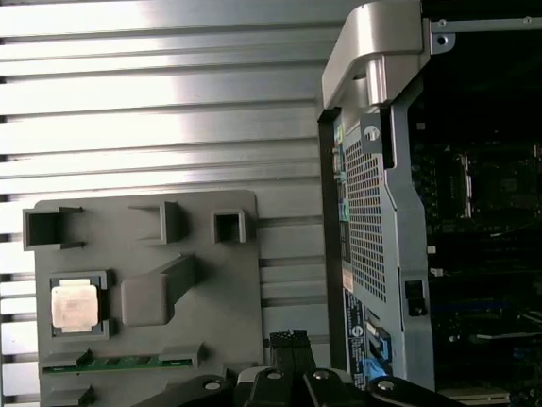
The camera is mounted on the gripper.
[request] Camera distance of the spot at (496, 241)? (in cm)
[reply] roughly 35.9 centimeters
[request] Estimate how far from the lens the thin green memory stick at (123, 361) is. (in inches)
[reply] roughly 13.9 inches
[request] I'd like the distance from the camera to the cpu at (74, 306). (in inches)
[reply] roughly 13.7 inches
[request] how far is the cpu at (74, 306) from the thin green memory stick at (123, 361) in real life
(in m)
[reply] roughly 0.069 meters
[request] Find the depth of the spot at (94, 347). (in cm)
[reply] roughly 36.1 centimeters
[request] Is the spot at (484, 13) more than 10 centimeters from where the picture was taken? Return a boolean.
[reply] true
